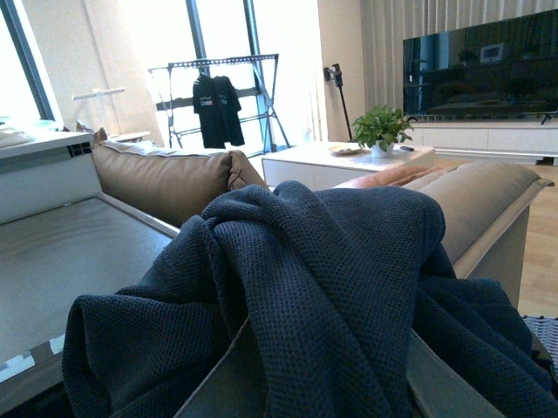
what's the real distance pixel (138, 292) to pixel (466, 264)
697 mm.

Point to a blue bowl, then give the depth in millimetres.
There isn't a blue bowl in this view.

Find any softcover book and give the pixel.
The camera can't see the softcover book from here.

